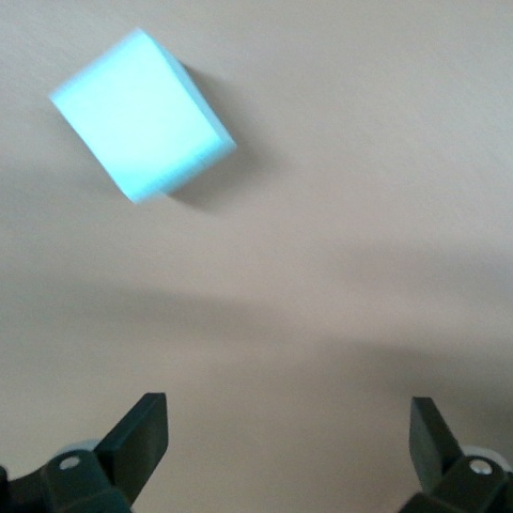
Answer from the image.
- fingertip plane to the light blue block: 57 mm.
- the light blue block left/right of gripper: Left.
